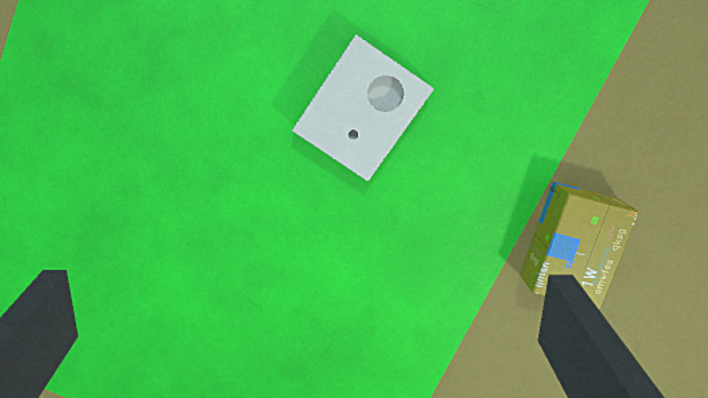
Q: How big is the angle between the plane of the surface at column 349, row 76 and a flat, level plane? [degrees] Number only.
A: 0
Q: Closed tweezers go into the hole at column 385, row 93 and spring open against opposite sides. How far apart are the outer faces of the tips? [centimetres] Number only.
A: 2.0
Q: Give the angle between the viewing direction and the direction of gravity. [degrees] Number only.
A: 16
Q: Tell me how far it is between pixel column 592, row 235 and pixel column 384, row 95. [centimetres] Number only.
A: 14.0
